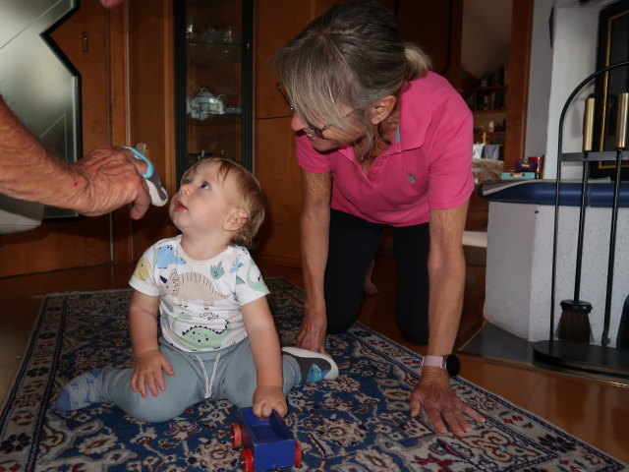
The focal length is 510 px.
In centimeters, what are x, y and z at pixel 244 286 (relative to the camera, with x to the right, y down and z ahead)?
(-14, 10, 100)

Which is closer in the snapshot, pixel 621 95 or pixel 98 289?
pixel 621 95

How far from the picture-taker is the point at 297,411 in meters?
1.06

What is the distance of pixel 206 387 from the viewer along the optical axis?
1.06 m

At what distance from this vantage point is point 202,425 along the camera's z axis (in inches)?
39.2

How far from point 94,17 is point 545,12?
214 centimetres

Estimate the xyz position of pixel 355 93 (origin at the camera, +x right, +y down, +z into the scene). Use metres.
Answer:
(0.07, -0.25, 0.92)

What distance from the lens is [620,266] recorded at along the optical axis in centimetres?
149

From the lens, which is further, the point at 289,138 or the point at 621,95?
the point at 289,138

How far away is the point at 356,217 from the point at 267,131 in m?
1.35

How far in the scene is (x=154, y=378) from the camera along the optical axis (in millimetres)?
975

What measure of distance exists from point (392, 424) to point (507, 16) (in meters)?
6.94

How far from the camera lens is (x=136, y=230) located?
113 inches

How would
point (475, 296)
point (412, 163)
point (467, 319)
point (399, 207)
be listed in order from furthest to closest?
point (475, 296)
point (467, 319)
point (399, 207)
point (412, 163)

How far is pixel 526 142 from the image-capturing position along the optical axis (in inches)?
85.0

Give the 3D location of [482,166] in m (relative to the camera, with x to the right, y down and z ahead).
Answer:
(1.79, -0.74, 5.46)

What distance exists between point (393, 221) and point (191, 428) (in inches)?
32.3

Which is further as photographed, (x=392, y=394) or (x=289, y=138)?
(x=289, y=138)

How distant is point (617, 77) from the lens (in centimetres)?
160

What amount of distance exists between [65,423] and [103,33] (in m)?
2.27

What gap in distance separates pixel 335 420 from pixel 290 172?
1.85 m

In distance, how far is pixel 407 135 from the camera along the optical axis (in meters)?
1.11

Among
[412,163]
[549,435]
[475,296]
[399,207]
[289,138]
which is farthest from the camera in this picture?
[289,138]
